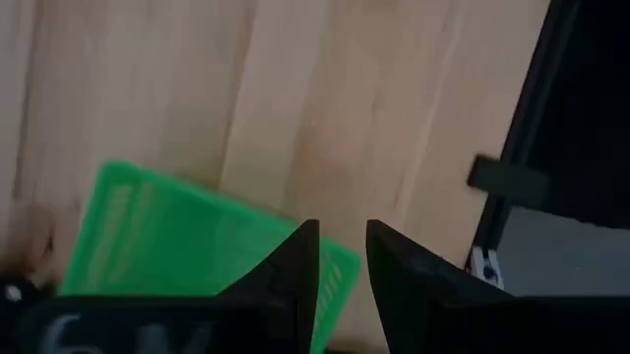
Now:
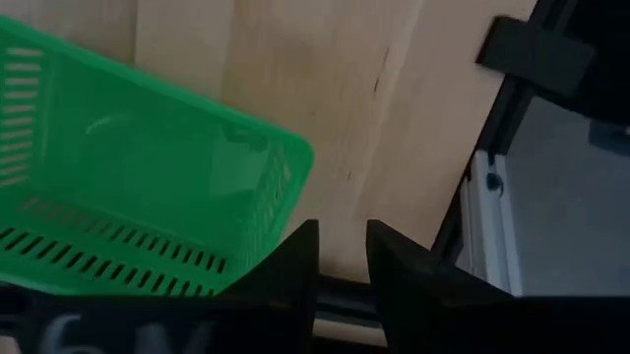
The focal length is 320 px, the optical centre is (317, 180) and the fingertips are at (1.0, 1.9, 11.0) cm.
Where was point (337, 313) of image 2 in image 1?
out of view
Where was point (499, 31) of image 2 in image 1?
[481, 165]
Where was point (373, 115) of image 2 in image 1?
[394, 220]
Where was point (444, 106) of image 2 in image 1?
[446, 214]
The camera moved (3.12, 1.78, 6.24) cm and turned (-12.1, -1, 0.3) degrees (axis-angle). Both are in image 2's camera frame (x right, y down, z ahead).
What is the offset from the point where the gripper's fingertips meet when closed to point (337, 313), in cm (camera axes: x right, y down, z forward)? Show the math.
Match in image 1: out of view, so can't triangulate
Depth by eye ≈ 23.5 cm
Right of the camera = (x − centre x) × depth ÷ focal length = (337 − 317) × 23.5 ÷ 320 = 1.5 cm
Down from the camera = (y − centre y) × depth ÷ focal length = (313 − 180) × 23.5 ÷ 320 = 9.8 cm
Offset = (right, down, depth) − fingertips = (1.5, 9.8, 23.5) − (1.0, 1.9, 11.0) = (0.5, 7.9, 12.5) cm
Would the fingertips close on that exact spot? no
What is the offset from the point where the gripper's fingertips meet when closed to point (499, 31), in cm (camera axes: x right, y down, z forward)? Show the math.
Match in image 1: (481, 165)
Lens distortion: small
With the camera's turn undone = (481, 165) rotated by (12.1, 1, -0.3) degrees = (494, 94)
Disparity in y = 94 − 31 = 63 px
Pixels from centre = 94 − 180 = -86 px
Depth = (focal length × move down − pixels from centre × move ahead) ÷ disparity = (320 × 1.78 − (-86) × 6.24) ÷ 63 = (569.6 − (-536.64)) ÷ 63 = 1106.24 ÷ 63 = 17.6 cm
Right of the camera ≈ 10.2 cm
Down from the camera ≈ -8.3 cm
Offset = (right, down, depth) − fingertips = (10.2, -8.3, 17.6) − (1.0, 1.9, 11.0) = (9.2, -10.2, 6.6) cm
Would the fingertips close on that exact spot? no
